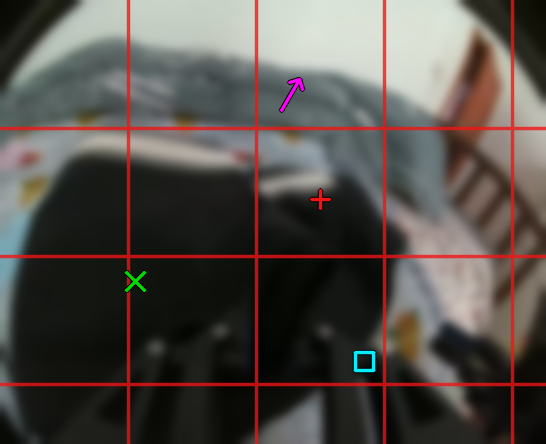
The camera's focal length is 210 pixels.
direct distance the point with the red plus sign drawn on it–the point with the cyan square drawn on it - 20 centimetres
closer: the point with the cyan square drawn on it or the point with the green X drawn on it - the point with the cyan square drawn on it
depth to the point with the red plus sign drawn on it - 24 centimetres
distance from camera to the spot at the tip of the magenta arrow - 36 centimetres
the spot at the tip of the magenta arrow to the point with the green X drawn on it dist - 48 centimetres
